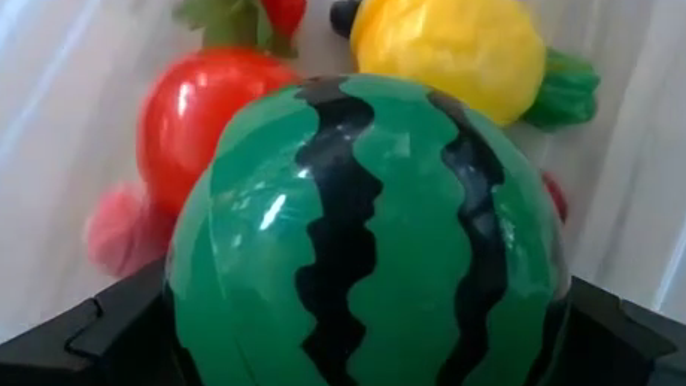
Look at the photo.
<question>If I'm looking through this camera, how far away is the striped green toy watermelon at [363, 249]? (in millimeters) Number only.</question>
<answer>62</answer>
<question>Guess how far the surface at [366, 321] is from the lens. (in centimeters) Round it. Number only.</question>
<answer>6</answer>
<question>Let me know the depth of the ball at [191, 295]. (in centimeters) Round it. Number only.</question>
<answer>7</answer>
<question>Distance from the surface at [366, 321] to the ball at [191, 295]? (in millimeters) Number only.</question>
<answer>25</answer>
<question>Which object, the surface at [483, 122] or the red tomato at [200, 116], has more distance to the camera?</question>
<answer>red tomato at [200, 116]</answer>
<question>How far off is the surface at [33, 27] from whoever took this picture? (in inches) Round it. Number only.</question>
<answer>7</answer>
